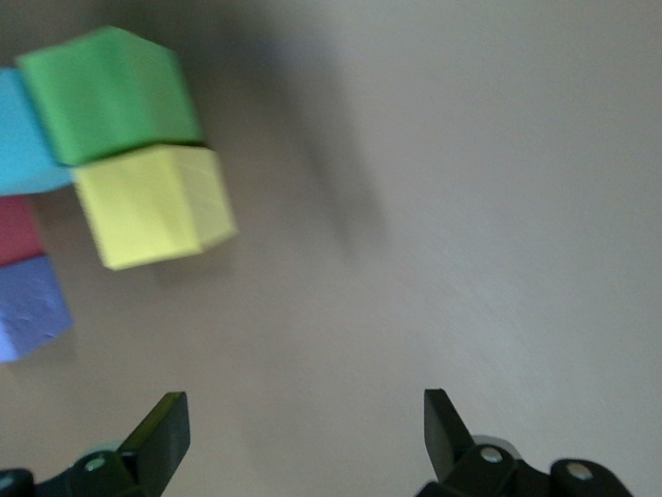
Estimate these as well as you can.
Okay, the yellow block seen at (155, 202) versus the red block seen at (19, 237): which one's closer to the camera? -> The yellow block.
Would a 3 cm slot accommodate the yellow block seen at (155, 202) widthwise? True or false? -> False.
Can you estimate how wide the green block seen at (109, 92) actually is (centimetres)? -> About 6.2 cm.
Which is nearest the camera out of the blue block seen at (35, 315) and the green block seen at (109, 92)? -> The green block.
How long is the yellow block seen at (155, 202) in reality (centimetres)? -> About 8.8 cm.
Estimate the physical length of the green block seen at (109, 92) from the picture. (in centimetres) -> About 9.0 cm.
